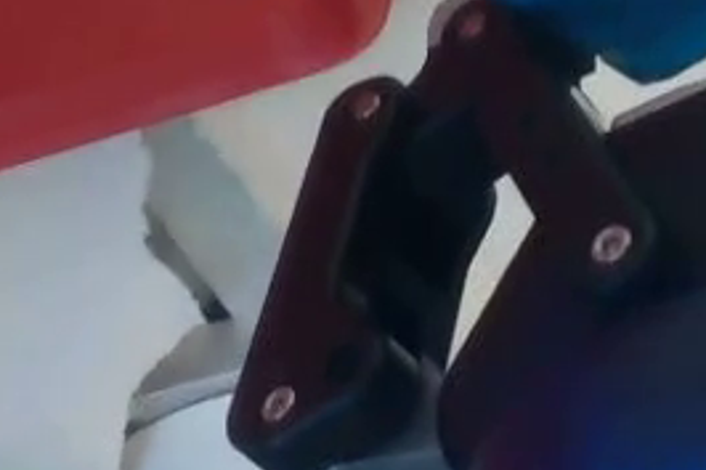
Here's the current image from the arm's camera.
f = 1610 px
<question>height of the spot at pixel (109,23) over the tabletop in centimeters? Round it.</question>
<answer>approximately 0 cm</answer>
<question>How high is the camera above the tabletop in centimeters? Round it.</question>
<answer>approximately 26 cm</answer>
